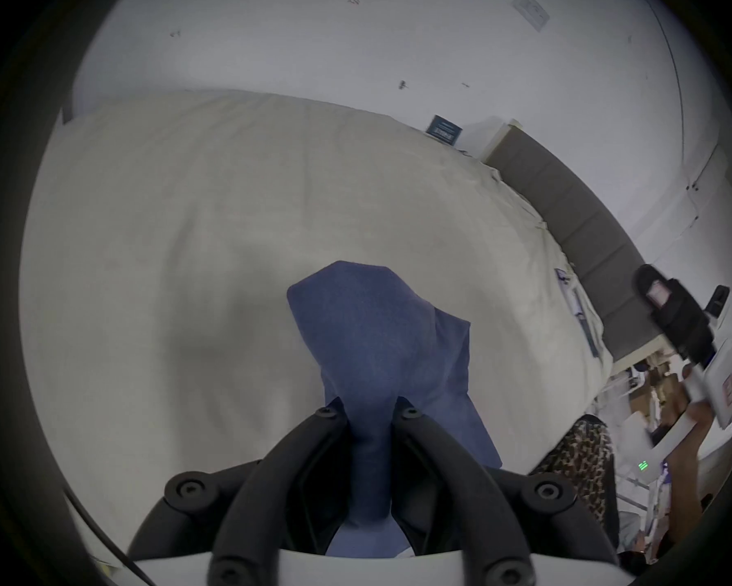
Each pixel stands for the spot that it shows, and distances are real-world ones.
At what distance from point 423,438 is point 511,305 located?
1.310 feet

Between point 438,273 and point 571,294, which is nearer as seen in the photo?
point 438,273

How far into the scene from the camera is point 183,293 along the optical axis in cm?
17.3

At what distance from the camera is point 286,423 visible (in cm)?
15.8

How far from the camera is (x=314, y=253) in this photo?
25.8cm

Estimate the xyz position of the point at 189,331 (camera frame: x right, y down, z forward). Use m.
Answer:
(-0.153, 0.032, 0.161)

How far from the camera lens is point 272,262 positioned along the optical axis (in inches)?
9.02

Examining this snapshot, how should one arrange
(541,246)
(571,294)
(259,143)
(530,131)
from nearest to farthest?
(259,143) < (571,294) < (541,246) < (530,131)

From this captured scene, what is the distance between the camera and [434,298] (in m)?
0.300

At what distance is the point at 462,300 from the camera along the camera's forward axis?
1.060 feet

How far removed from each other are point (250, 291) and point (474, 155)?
1.386 meters

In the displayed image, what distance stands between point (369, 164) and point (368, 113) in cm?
56.9

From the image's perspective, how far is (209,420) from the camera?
134mm

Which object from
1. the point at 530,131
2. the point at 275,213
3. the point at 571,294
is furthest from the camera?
the point at 530,131

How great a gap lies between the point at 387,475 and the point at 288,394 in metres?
0.118

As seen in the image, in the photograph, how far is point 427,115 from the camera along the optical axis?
863 millimetres

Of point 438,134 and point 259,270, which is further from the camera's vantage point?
point 438,134

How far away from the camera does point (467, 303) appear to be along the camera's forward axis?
0.324 m

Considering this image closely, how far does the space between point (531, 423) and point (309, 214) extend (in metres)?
0.449

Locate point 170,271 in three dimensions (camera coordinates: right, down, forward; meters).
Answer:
(-0.193, -0.022, 0.175)

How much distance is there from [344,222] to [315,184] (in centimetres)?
8.9

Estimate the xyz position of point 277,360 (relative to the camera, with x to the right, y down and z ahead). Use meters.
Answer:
(-0.075, 0.057, 0.183)

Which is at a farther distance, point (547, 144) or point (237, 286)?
point (547, 144)
